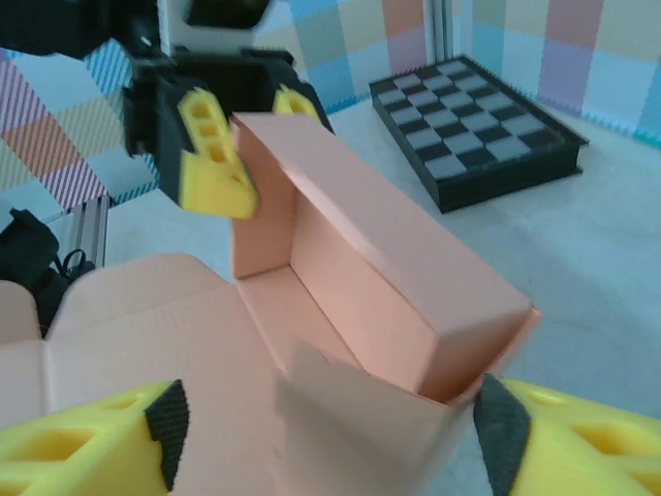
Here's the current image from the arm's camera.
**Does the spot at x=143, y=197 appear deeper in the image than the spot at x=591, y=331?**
Yes.

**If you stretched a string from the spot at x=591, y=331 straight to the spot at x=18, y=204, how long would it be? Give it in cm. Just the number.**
87.5

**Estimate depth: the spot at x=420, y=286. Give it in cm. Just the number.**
10.8

